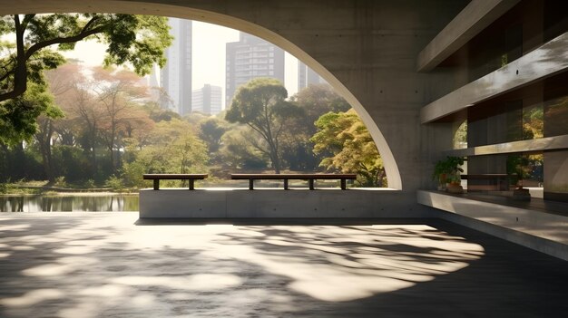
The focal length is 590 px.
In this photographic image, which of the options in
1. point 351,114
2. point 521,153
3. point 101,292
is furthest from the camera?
point 351,114

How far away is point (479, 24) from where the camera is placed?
928cm

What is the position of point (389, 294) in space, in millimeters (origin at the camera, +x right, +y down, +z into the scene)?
(926, 1193, 5207)

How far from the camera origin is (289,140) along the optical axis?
45.6 m

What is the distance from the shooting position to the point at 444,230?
1038 centimetres

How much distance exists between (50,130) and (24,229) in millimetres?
29787

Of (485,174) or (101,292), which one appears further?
(485,174)

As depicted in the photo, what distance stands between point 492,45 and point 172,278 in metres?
6.83

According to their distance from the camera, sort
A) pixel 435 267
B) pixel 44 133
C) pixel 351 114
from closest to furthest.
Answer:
pixel 435 267 < pixel 351 114 < pixel 44 133

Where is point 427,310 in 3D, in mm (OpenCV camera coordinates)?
(1122, 1183, 4637)

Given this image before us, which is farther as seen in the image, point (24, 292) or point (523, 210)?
point (523, 210)

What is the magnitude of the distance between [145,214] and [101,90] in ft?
101

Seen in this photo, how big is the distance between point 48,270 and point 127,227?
435 centimetres

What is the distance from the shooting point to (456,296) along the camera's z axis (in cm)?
513

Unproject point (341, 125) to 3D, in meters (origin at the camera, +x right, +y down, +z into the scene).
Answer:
(2.33, -1.36, 24.05)

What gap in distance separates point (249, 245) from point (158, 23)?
10.7 m

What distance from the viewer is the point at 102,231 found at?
401 inches

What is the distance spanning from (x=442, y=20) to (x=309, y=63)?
10.1ft

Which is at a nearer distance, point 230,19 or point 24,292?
point 24,292

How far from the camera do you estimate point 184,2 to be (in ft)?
41.4

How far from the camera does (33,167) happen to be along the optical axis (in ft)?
126

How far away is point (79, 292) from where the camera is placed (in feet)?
17.5

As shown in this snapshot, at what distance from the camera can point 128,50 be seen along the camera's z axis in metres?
16.7
